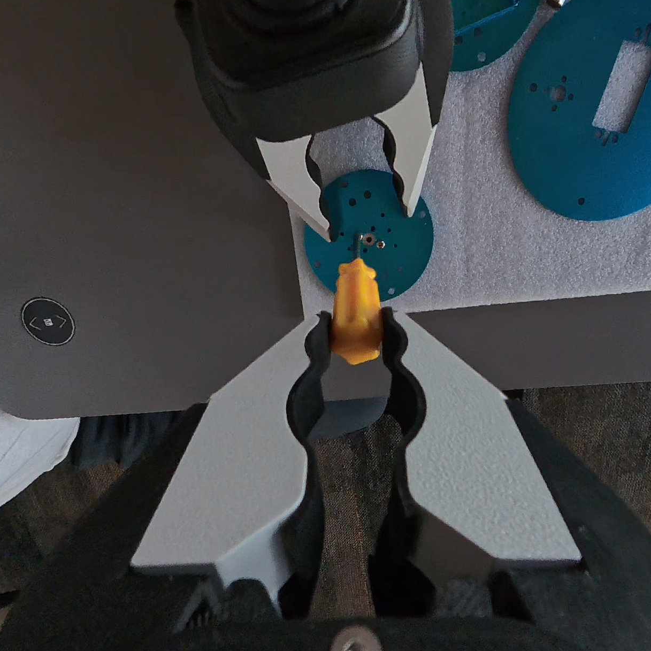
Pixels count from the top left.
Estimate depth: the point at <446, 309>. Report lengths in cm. 28.5 centimetres.
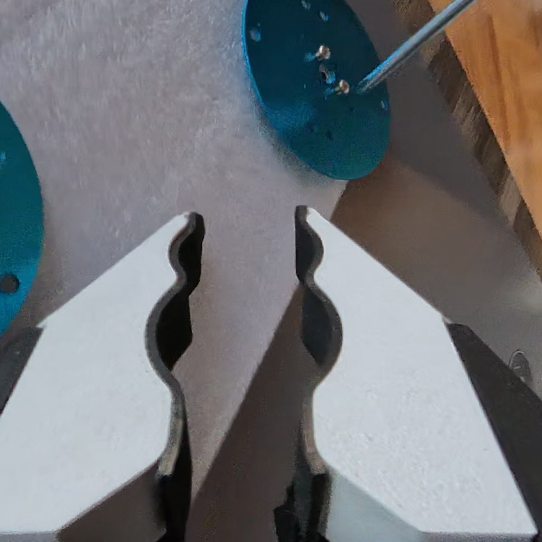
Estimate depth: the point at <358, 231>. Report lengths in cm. 21.8 centimetres.
